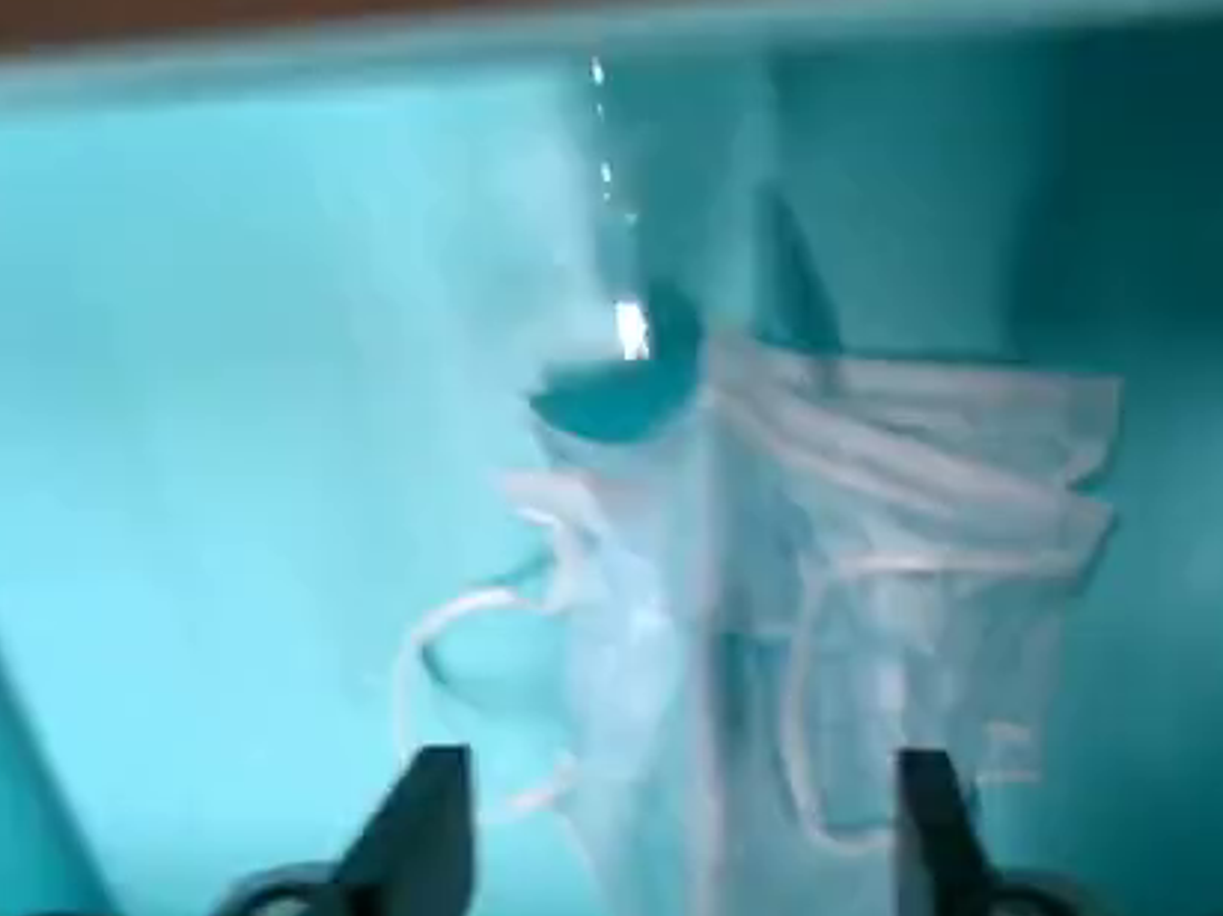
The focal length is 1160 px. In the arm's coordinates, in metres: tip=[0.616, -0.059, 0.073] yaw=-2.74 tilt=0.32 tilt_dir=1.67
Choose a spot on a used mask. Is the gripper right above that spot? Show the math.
Used mask: pixel (787, 643)
Where the gripper would land: (726, 628)
Error right in the image ≈ 0.009 m
Error up in the image ≈ -0.008 m
Image right, in the arm's axes = (cos(yaw), sin(yaw)) = (cos(-2.74), sin(-2.74)) = (-0.920, -0.391)
Image up, in the arm's axes = (-sin(yaw), cos(yaw)) = (0.391, -0.920)
Move = error right × image right + error up × image up = 0.009 × (-0.920, -0.391) + (-0.008) × (0.391, -0.920) = (-0.011, 0.004) m
Goal = tip + move = (0.616, -0.059) + (-0.011, 0.004) = (0.605, -0.055) m
Distance to move = √((-0.011)² + 0.004²) = 0.012 m
Lined up (within 0.02 m)? 0.012 < 0.02, so yes
